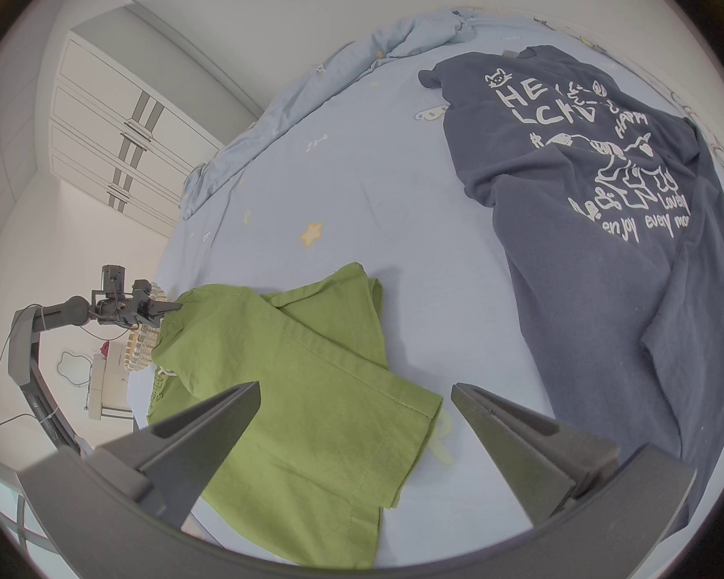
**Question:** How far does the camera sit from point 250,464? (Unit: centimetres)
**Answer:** About 16.0 cm

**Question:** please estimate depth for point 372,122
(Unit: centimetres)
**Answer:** About 28.3 cm

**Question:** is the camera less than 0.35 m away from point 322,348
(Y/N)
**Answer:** Y

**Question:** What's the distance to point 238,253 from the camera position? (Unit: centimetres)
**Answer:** About 33.3 cm

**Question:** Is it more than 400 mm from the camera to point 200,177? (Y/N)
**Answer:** Y

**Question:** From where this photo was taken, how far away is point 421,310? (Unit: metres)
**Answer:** About 0.152 m

